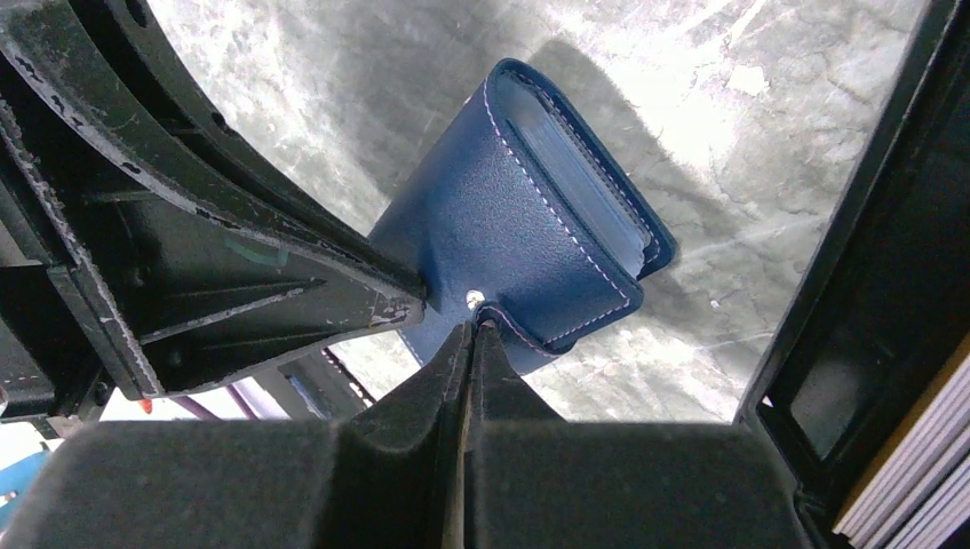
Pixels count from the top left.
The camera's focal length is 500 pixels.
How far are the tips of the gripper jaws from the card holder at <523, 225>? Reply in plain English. Distance from the fingertips to the card holder: 3.7 cm.
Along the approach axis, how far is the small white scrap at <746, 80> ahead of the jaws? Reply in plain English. Projected onto the approach axis, the distance from the fingertips to the small white scrap at <746, 80> comes to 2.4 cm.
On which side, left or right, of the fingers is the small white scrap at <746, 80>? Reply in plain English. Relative to my fingers, the small white scrap at <746, 80> is on my right.
